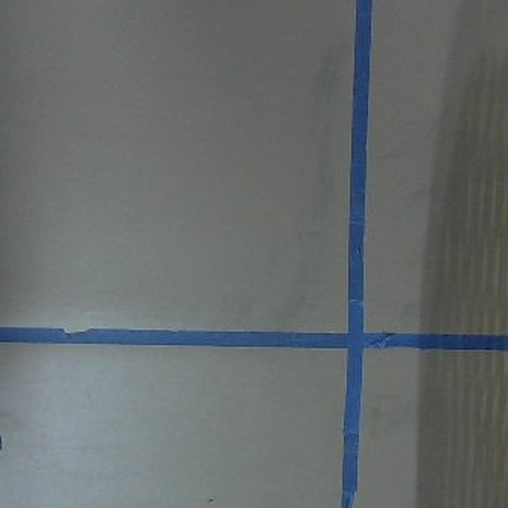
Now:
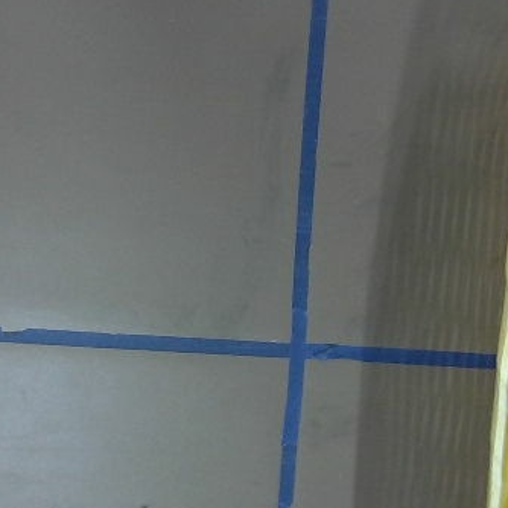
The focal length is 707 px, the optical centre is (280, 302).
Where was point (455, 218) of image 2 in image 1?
[505, 203]
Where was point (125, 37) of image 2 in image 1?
[177, 41]
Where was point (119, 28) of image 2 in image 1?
[171, 32]
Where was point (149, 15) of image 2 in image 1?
[200, 19]
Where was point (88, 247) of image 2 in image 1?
[147, 247]
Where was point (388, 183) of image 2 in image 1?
[438, 172]
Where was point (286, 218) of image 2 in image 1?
[340, 210]
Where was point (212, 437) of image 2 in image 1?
[274, 429]
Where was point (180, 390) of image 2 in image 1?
[241, 384]
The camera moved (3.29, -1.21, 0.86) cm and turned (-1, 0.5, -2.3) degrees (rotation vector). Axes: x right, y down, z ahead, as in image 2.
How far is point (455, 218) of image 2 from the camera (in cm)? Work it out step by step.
In image 1: (505, 203)
Lens distortion: small
Corrected for the turn = (505, 203) rotated by (1, -0.5, 2.3) degrees = (503, 200)
Disparity in x = 503 − 455 = 48 px
Pixels from centre = 503 − 280 = 223 px
Depth = (focal length × move right − pixels from centre × move ahead) ÷ disparity = (707 × 3.29 − 223 × 0.86) ÷ 48 = (2326.03 − 191.78) ÷ 48 = 2134.25 ÷ 48 = 44.5 cm
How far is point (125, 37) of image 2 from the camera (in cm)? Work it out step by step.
In image 1: (177, 41)
Lens distortion: small
Corrected for the turn = (177, 41) rotated by (1, -0.5, 2.3) degrees = (181, 22)
Disparity in x = 181 − 125 = 56 px
Pixels from centre = 181 − 280 = -99 px
Depth = (focal length × move right − pixels from centre × move ahead) ÷ disparity = (707 × 3.29 − (-99) × 0.86) ÷ 56 = (2326.03 − (-85.14)) ÷ 56 = 2411.17 ÷ 56 = 43.1 cm
